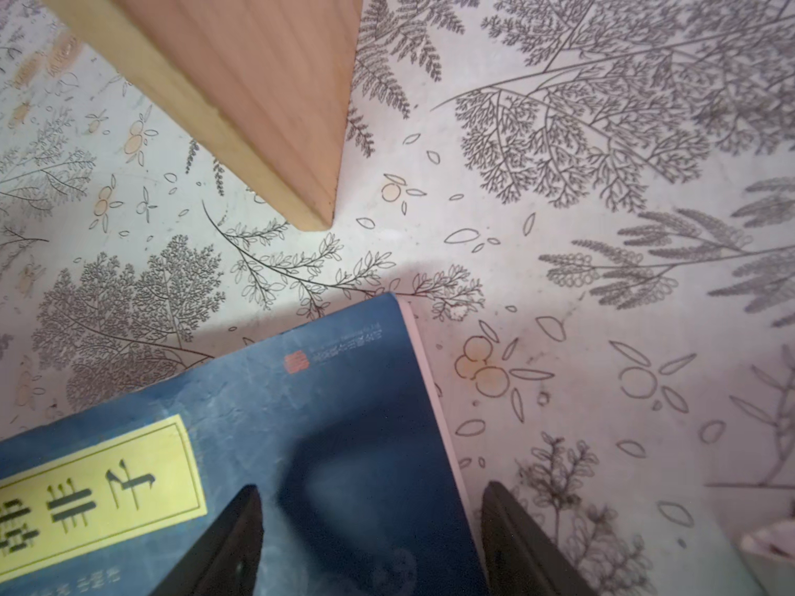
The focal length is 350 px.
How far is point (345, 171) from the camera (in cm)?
14.0
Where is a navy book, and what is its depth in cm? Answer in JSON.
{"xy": [44, 530], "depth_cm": 11.2}
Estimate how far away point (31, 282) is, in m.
0.19
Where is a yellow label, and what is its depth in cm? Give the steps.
Location: (124, 489)
Endpoints: (56, 460), (88, 552)
Size in the image = √((88 - 56)² + (552 - 460)²) = 97 px
Real size ≈ 2.9 cm
Depth = focal length × real size / size in the image = 350 × 2.9 / 97 = 10.5 cm
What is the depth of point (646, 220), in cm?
10.2
